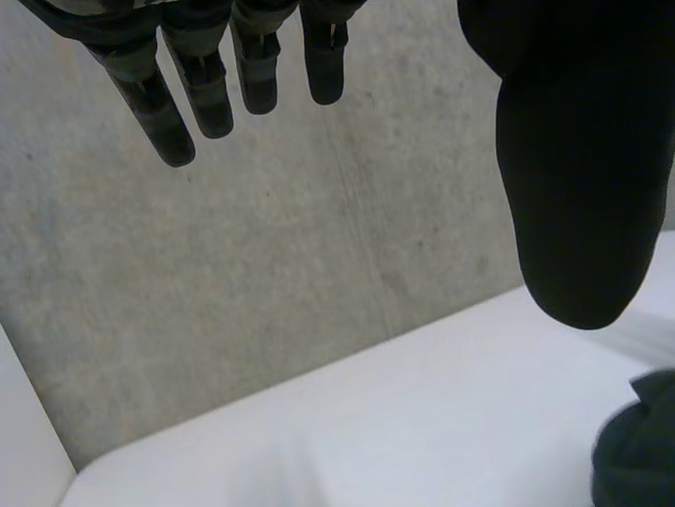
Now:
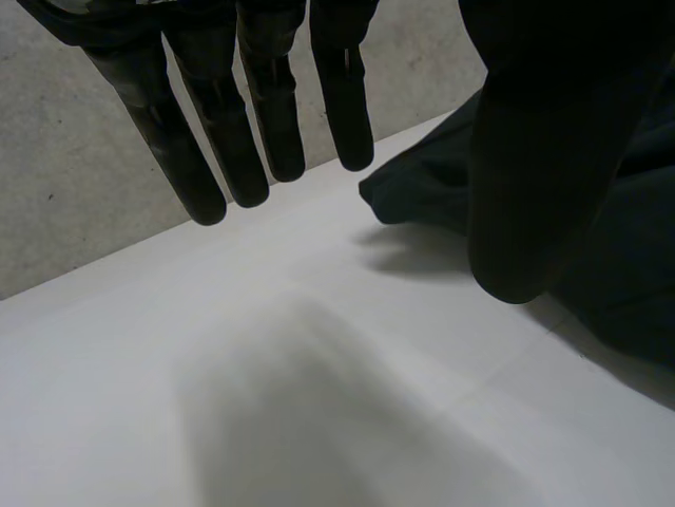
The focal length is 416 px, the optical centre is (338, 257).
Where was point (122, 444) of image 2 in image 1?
out of view
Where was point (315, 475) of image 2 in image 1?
out of view
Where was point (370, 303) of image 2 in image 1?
out of view
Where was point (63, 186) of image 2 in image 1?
[277, 322]
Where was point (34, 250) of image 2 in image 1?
[250, 369]
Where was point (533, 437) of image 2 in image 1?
out of view
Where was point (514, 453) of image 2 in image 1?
out of view
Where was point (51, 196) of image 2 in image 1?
[268, 330]
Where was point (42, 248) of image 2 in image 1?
[256, 368]
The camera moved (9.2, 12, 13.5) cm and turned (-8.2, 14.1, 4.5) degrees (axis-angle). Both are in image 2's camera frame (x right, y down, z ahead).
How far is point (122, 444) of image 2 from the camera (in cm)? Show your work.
Same point in image 1: out of view, so can't triangulate
Estimated depth ≈ 21.1 cm
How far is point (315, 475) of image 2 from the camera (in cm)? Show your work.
Same point in image 1: out of view, so can't triangulate
Estimated depth ≈ 16.2 cm
